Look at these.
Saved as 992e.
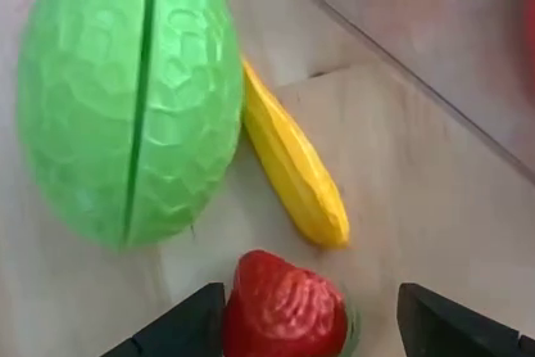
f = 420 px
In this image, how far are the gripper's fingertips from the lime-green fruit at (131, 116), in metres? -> 0.064 m
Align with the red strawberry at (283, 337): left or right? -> left
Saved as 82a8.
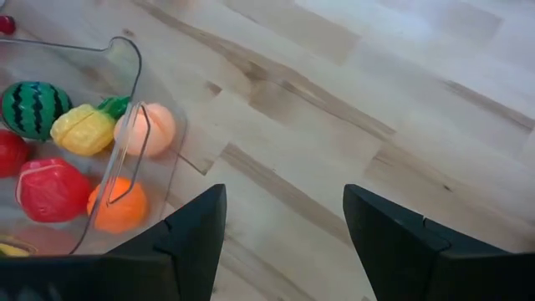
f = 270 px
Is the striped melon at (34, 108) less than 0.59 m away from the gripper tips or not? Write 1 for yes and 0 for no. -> 1
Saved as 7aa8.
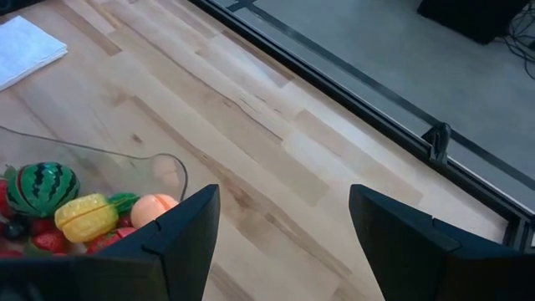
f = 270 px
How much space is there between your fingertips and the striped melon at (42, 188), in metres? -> 0.294 m
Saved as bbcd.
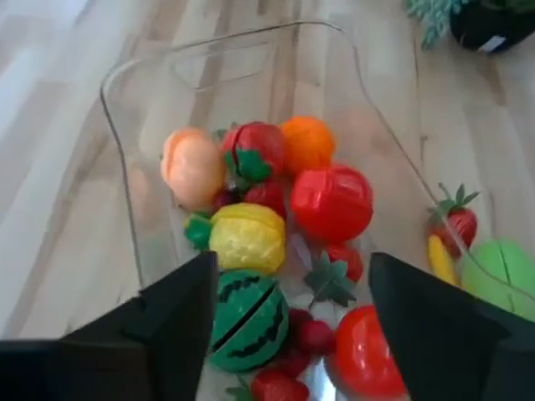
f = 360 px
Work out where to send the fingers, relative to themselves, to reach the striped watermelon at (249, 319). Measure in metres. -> left: 0.017 m, down: 0.069 m, forward: 0.065 m
